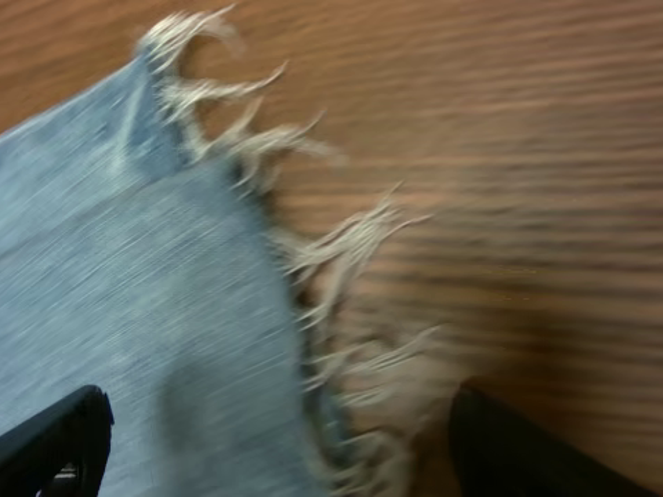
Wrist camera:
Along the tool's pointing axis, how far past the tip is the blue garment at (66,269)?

0.060 m

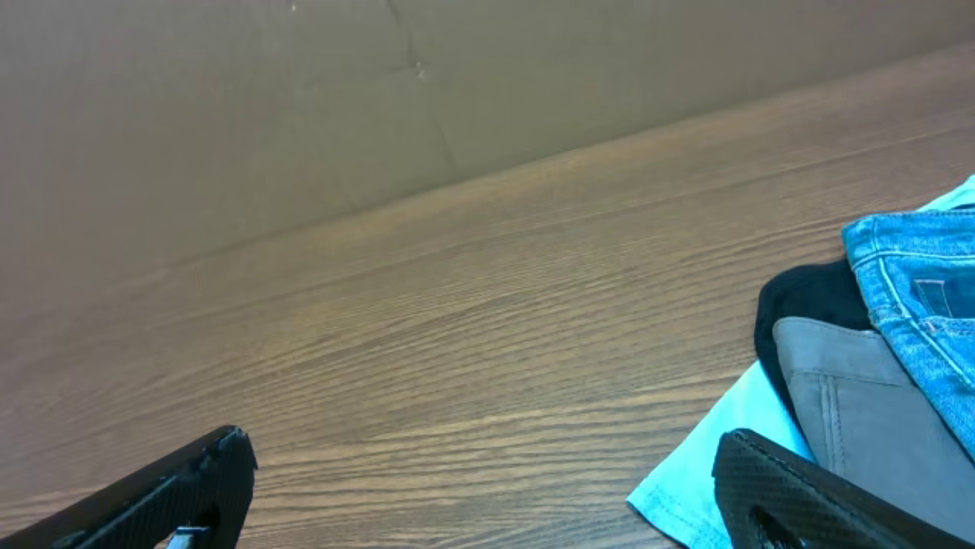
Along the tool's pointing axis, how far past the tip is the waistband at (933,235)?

0.205 m

